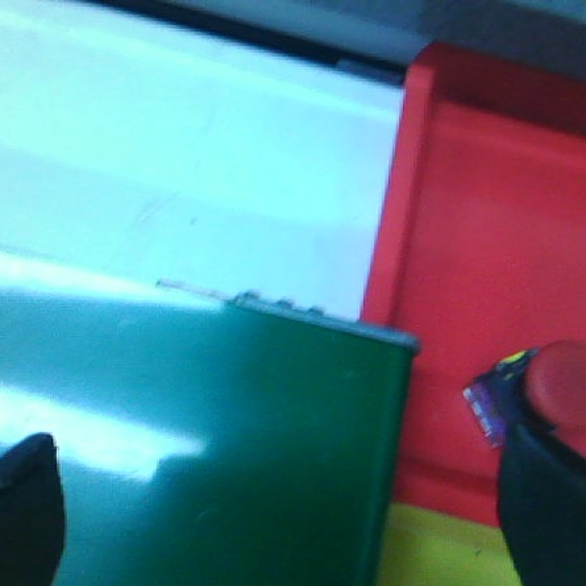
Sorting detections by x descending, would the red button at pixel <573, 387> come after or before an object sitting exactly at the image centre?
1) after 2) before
2
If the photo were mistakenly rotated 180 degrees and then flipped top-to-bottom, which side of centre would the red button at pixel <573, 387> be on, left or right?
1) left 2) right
1
